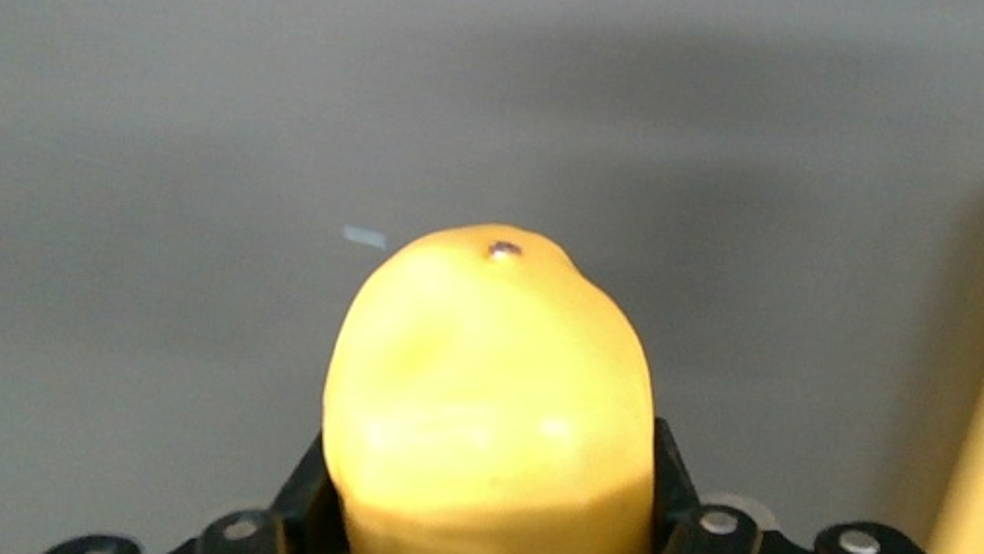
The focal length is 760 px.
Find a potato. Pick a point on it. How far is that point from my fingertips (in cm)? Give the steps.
Where the fingertips would meet: at (499, 487), depth: about 16.4 cm
Potato: at (487, 449), depth: about 11.9 cm
Ahead = object depth - fingertip depth = 11.9 - 16.4 = -4.5 cm
Right of the fingertips: about 0.1 cm
Down from the fingertips: about -2.3 cm
Total distance = sqrt(ahead^2 + right^2 + down^2) = sqrt((-4.5)^2 + 0.1^2 + (-2.3)^2) = 5.1 cm
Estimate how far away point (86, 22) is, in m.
0.269
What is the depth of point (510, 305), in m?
0.131
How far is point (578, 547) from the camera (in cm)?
12.2
